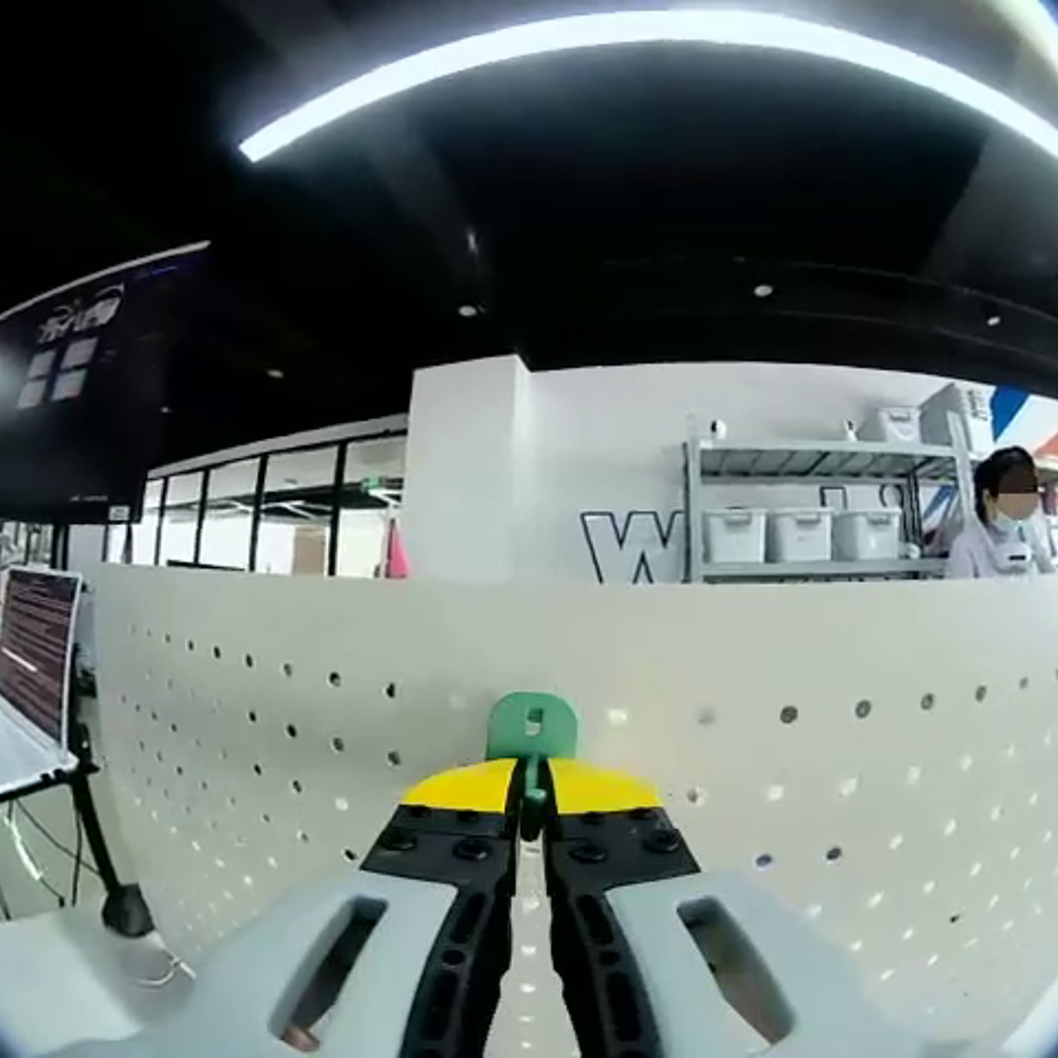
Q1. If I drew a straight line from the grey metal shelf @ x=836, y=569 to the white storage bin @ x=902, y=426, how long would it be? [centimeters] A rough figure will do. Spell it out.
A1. Ninety-three centimetres

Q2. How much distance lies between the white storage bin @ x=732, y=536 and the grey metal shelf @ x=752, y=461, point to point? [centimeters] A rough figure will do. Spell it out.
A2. Fifty-three centimetres

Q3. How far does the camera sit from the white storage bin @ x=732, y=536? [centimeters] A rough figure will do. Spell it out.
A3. One hundred eighty-eight centimetres

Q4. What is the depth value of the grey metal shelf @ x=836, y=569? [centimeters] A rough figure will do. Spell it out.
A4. One hundred seventy-six centimetres

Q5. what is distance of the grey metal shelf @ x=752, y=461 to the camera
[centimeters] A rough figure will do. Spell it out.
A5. Two hundred fourteen centimetres

